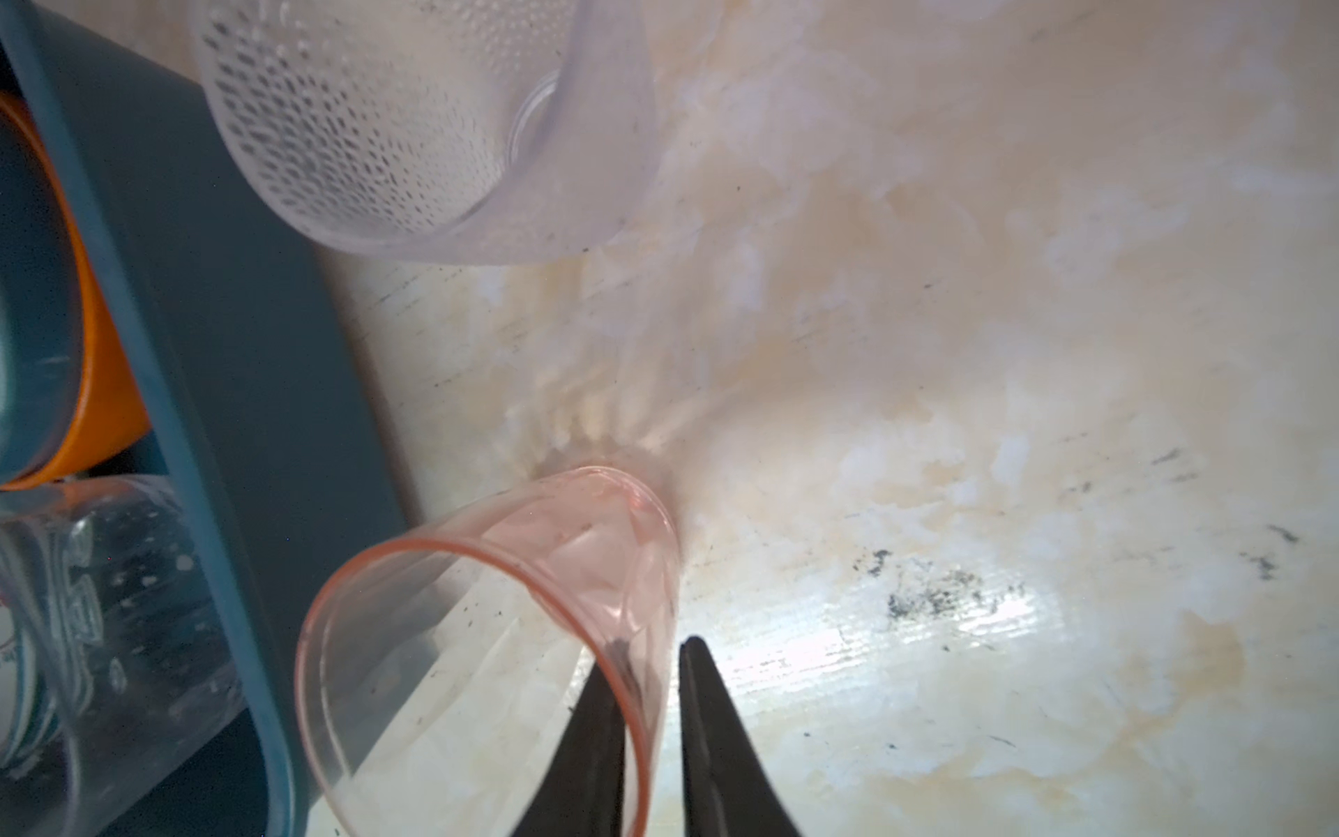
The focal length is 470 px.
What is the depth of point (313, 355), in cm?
14.8
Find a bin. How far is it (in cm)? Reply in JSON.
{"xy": [217, 291], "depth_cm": 12.2}
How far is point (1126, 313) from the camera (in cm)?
11.5
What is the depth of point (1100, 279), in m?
0.12
